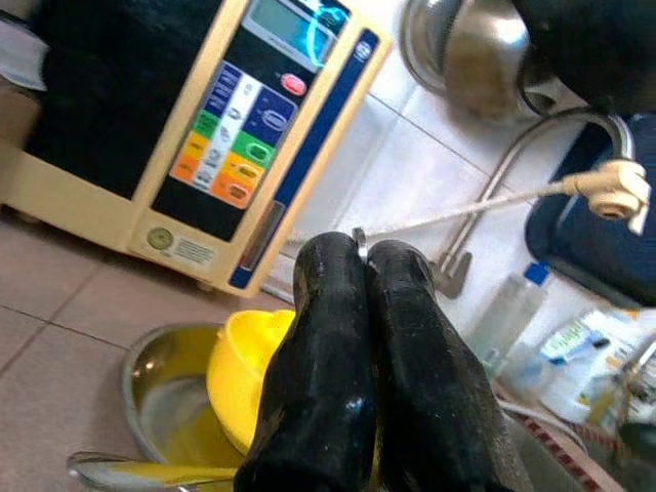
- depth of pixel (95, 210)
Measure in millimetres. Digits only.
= 320
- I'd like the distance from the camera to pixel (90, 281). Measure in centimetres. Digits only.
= 31.6
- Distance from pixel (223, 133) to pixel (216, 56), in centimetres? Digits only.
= 5.6
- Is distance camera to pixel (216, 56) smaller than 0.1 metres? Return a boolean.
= False
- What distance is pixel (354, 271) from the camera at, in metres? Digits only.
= 0.088
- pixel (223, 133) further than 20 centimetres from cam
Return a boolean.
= True
